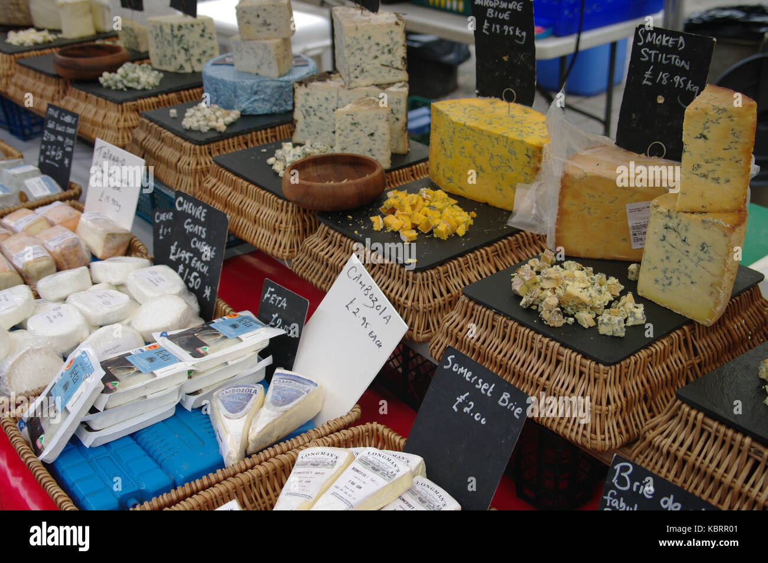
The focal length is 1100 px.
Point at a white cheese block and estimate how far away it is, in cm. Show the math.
Position in the image: (367, 483)
Edge pixels: (310, 508), (407, 465)
Apparent size = √((407 - 310)² + (508 - 465)²) = 106 px
Physical size ≈ 14.2 cm
Depth = focal length × physical size / apparent size = 1100 × 14.2 / 106 = 147.4 cm
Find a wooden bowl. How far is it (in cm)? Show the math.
Position in the image: (331, 183)
Edge pixels: (283, 184), (383, 179)
Apparent size = √((383 - 283)² + (184 - 179)²) = 100 px
Physical size ≈ 17.4 cm
Depth = focal length × physical size / apparent size = 1100 × 17.4 / 100 = 191.4 cm
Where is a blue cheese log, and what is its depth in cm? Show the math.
Position in the image: (253, 87)
Edge pixels: (204, 87), (315, 73)
Apparent size = √((315 - 204)² + (87 - 73)²) = 112 px
Physical size ≈ 24.4 cm
Depth = focal length × physical size / apparent size = 1100 × 24.4 / 112 = 239.6 cm
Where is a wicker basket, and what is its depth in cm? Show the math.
Position in the image: (413, 285)
Edge pixels: (291, 266), (540, 253)
Apparent size = √((540 - 291)² + (266 - 253)²) = 249 px
Physical size ≈ 40.1 cm
Depth = focal length × physical size / apparent size = 1100 × 40.1 / 249 = 177.1 cm
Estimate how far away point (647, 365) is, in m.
1.517
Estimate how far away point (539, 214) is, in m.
1.809
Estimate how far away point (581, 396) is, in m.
1.494
